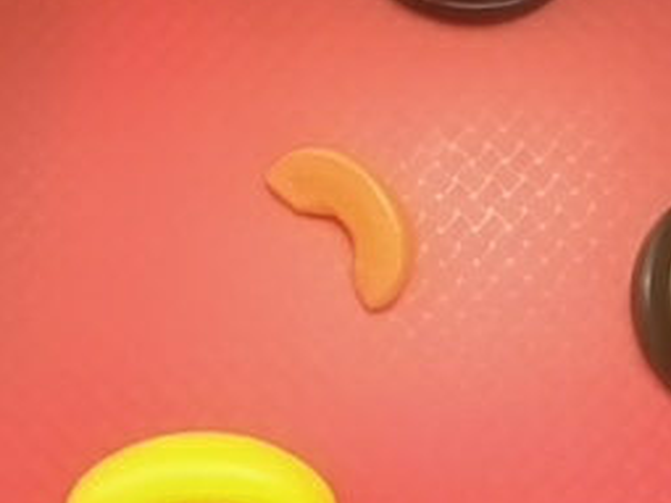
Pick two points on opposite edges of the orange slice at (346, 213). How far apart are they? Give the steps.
Real span ≈ 6.0 cm
Edge pixels: (297, 151), (406, 287)
Span in the image = √((406 − 297)² + (287 − 151)²) = 174 px
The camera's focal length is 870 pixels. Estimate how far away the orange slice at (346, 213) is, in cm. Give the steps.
Distance from the camera = focal length × real span / span in the image = 870 × 6.0 / 174 = 30.0 cm
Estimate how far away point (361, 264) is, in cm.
29.5
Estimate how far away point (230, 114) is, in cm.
30.4
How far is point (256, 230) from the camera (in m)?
0.30
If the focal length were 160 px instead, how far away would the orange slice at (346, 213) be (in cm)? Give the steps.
Distance from the camera = focal length × real span / span in the image = 160 × 6.0 / 174 = 5.5 cm
